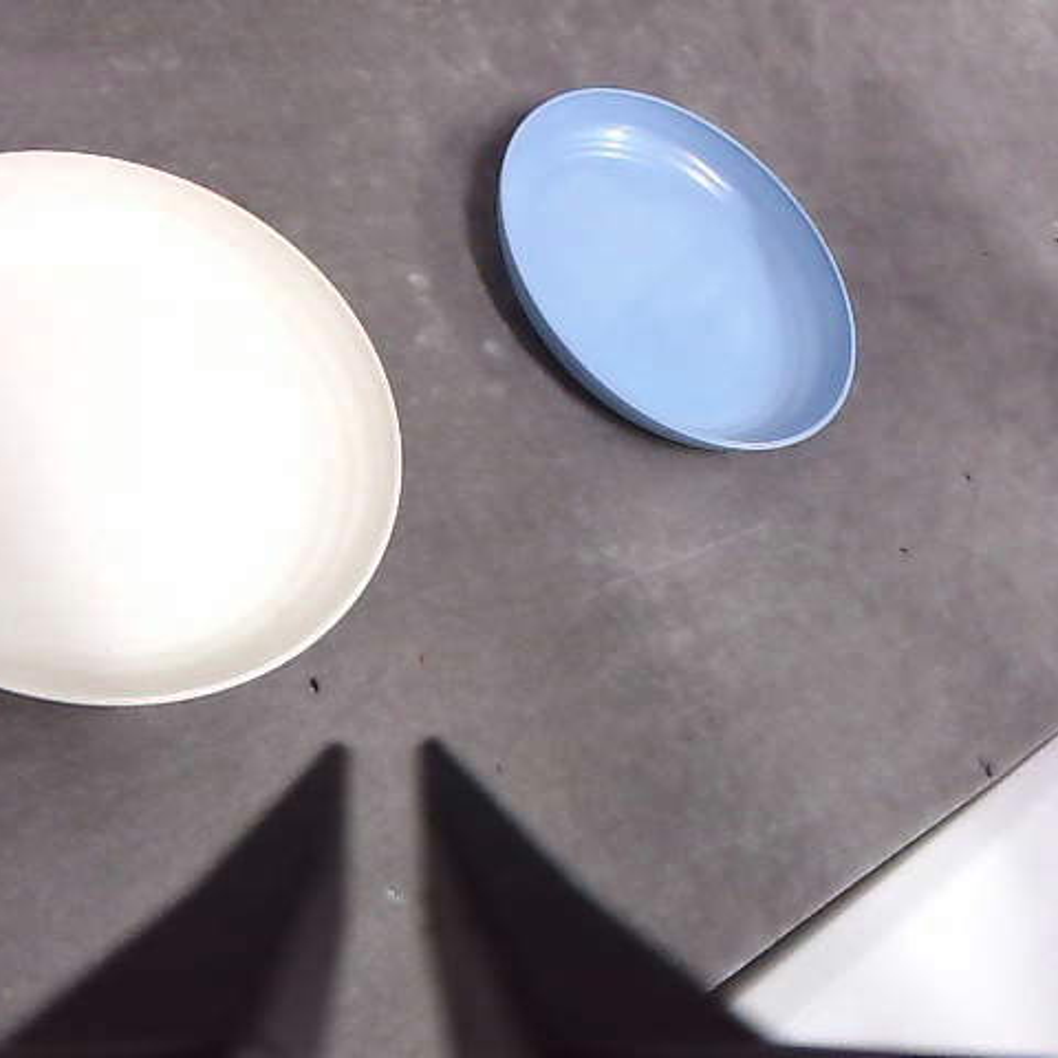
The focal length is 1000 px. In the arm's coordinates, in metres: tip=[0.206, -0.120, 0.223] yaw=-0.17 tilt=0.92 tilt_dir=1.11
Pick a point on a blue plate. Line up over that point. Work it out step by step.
Blue plate: at (677, 265)
Going straight down, the gripper lands at: (148, 956)
Offset right in the image ~ 0.224 m
Offset up in the image ~ 0.322 m
Image right, in the arm's axes = (cos(yaw), sin(yaw)) = (cos(-0.17), sin(-0.17)) = (0.986, -0.169)
Image up, in the arm's axes = (-sin(yaw), cos(yaw)) = (0.169, 0.986)
Move = offset right * image right + offset up * image up = 0.224 * (0.986, -0.169) + 0.322 * (0.169, 0.986) = (0.275, 0.280) m
Goal = tip + move = (0.206, -0.120) + (0.275, 0.280) = (0.481, 0.160) m
Length of the move = sqrt(0.275**2 + 0.280**2) = 0.392 m
Lined up to begin with (within 0.02 m)? 0.392 >= 0.02, so no
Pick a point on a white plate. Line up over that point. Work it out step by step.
White plate: at (80, 422)
Going straight down, the gripper lands at: (148, 956)
Offset right in the image ~ -0.044 m
Offset up in the image ~ 0.167 m
Image right, in the arm's axes = (cos(yaw), sin(yaw)) = (cos(-0.17), sin(-0.17)) = (0.986, -0.169)
Image up, in the arm's axes = (-sin(yaw), cos(yaw)) = (0.169, 0.986)
Move = offset right * image right + offset up * image up = -0.044 * (0.986, -0.169) + 0.167 * (0.169, 0.986) = (-0.015, 0.172) m
Goal = tip + move = (0.206, -0.120) + (-0.015, 0.172) = (0.191, 0.052) m
Length of the move = sqrt((-0.015)**2 + 0.172**2) = 0.173 m
Lined up to begin with (within 0.02 m)? 0.173 >= 0.02, so no
